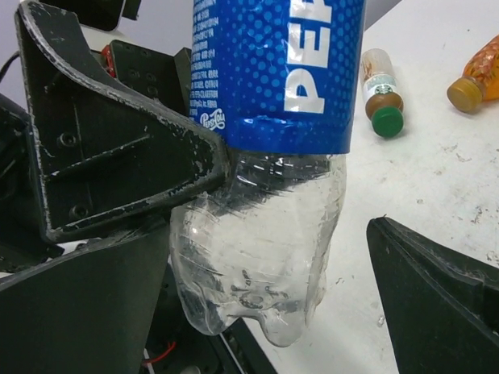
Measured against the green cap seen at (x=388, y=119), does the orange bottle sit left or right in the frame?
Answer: Right.
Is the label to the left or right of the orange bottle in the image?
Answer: Left.
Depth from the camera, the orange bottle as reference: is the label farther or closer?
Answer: Closer.
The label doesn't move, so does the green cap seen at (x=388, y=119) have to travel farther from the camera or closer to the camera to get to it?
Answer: Closer.
